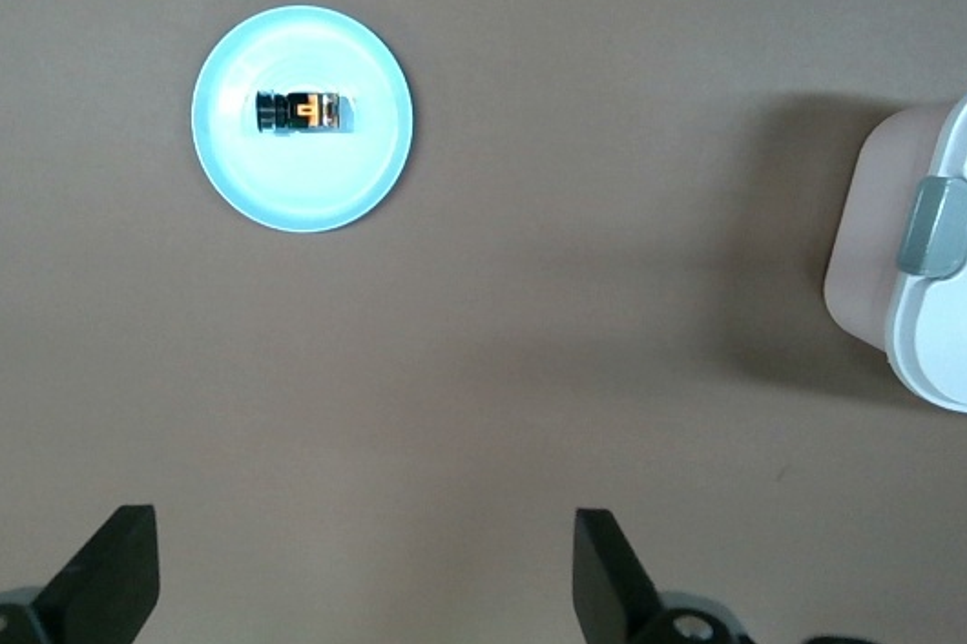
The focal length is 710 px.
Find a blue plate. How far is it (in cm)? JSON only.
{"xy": [298, 181], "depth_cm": 60.7}
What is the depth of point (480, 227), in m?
0.614
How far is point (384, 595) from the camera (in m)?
0.679
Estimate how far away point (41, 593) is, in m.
0.115
